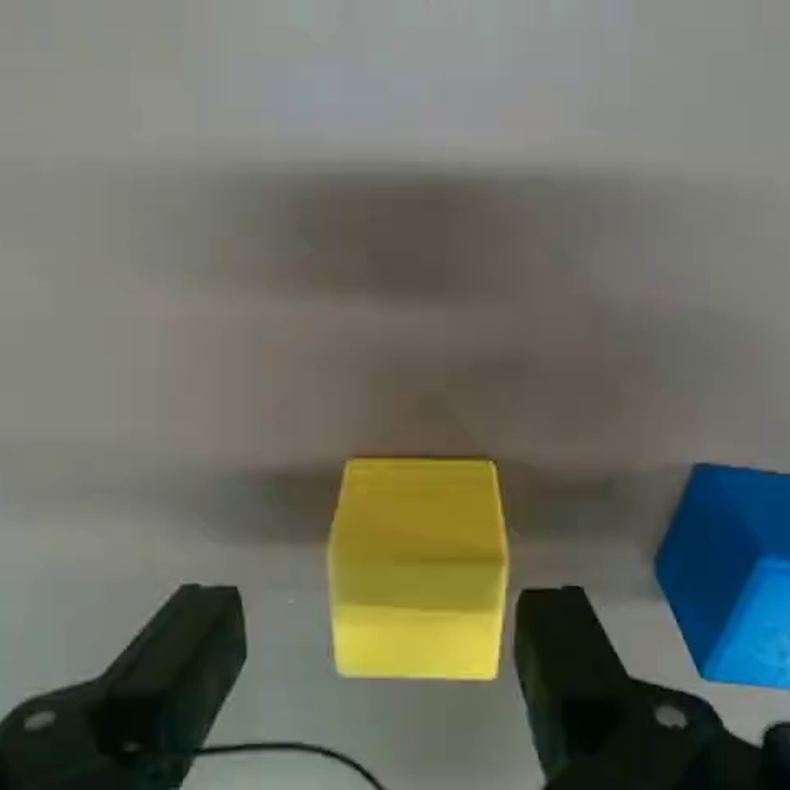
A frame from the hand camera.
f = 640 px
1. Would a left-to-right scan of this photo reach the blue cube @ x=780, y=576 before the yellow cube @ x=420, y=566?
no
2. If this image were projected onto a thin translucent screen, which side of the yellow cube @ x=420, y=566 would the blue cube @ x=780, y=576 seem to be on, left or right, to someone standing beside the projector?
right
